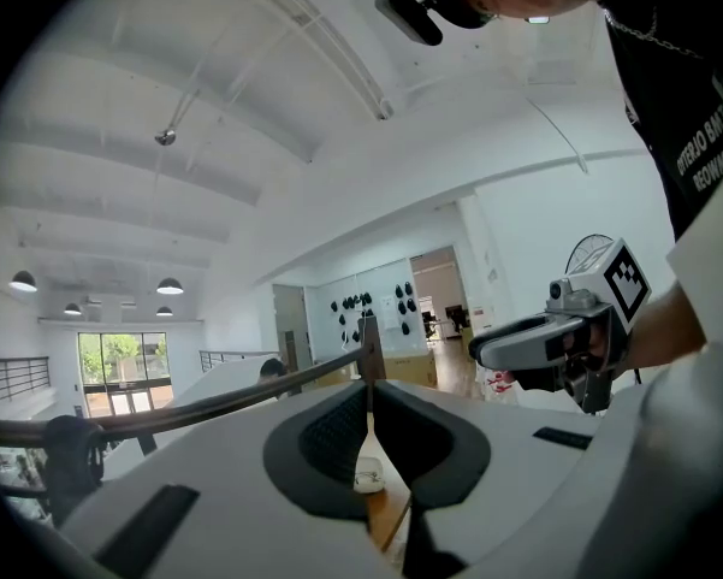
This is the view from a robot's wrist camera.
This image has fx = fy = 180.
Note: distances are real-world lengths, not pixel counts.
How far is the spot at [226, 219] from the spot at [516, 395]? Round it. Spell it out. five hundred five centimetres
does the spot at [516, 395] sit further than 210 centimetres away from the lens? no
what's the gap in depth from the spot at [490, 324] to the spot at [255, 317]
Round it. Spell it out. one hundred fourteen centimetres
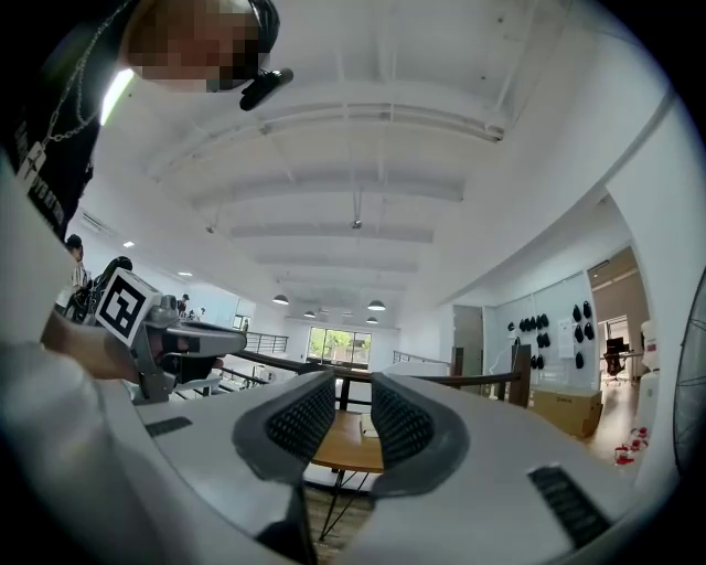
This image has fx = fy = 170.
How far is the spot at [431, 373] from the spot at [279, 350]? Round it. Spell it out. five hundred eighty centimetres
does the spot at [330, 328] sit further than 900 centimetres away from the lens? no
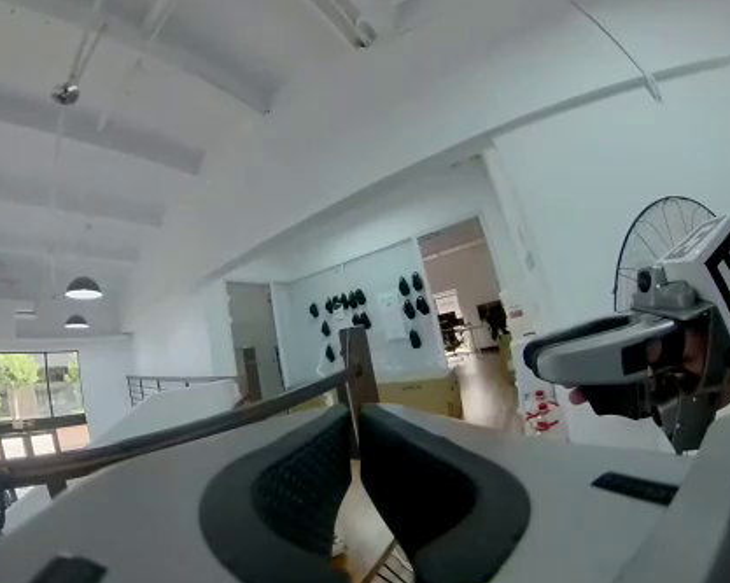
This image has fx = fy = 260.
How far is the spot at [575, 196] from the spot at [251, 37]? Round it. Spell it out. two hundred fifty-eight centimetres
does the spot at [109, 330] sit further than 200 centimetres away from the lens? yes
